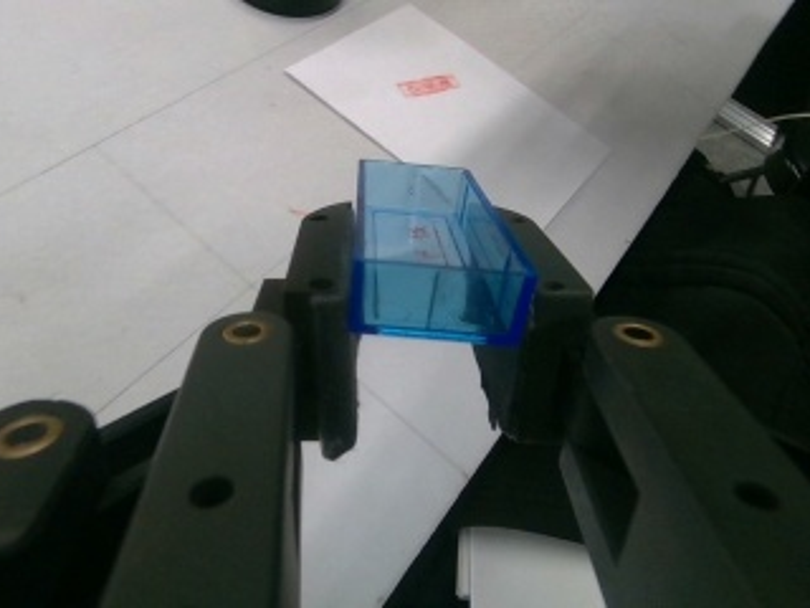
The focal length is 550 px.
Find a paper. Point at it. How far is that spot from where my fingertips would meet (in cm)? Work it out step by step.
Where the fingertips would meet: at (399, 280), depth ≈ 10.8 cm
Paper: at (451, 115), depth ≈ 28.6 cm
Forward = object depth − fingertip depth = 28.6 − 10.8 = 17.8 cm
Right of the fingertips ≈ 3.5 cm
Down from the fingertips ≈ -9.4 cm
Straight-line distance = √(forward² + right² + down²) = √(17.8² + 3.5² + (-9.4)²) = 20.4 cm
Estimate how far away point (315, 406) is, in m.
0.090
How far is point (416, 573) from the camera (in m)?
0.183
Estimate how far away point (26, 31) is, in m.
0.248
